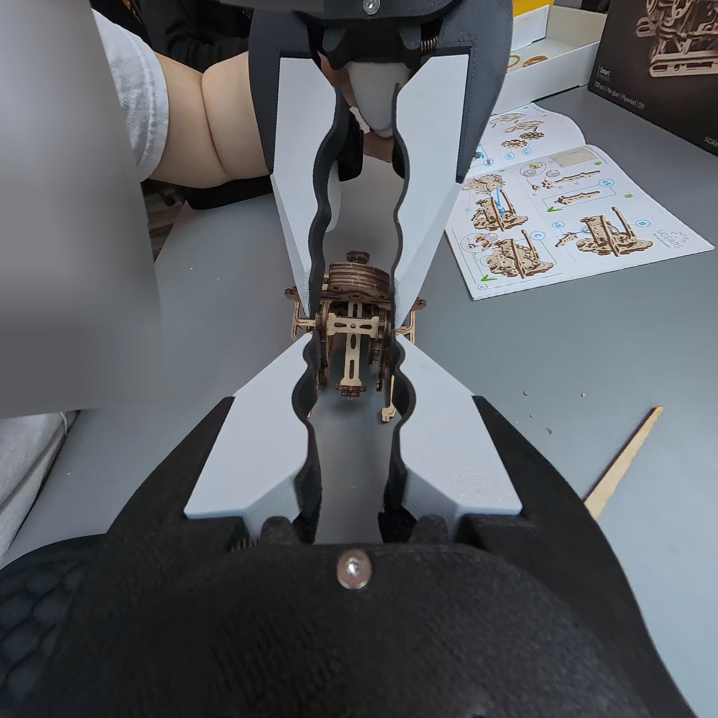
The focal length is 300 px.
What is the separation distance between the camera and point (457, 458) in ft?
0.241

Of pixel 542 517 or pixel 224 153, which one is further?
pixel 224 153

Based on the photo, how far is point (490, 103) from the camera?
0.355 ft

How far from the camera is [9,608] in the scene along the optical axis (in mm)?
143

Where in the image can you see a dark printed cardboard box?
(668, 50)

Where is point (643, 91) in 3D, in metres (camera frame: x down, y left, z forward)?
(-0.236, -0.250, 0.265)

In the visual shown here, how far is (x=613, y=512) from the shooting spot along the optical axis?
0.413 ft

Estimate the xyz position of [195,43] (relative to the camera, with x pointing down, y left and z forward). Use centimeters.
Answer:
(-81.5, 42.2, 77.8)

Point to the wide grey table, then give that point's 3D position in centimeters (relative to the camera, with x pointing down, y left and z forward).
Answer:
(563, 349), at (-0.5, -11.6, 17.0)

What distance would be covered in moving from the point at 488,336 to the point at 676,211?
0.528 ft

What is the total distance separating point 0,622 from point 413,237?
0.258 m

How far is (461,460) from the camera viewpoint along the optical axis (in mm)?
73

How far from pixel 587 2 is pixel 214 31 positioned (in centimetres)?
89.2

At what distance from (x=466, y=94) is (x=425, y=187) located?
0.032m

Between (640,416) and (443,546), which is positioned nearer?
(443,546)

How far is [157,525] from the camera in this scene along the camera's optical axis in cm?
6.0

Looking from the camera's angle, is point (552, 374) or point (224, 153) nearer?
point (552, 374)

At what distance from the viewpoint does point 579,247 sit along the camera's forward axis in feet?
0.681

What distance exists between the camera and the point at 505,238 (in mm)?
229
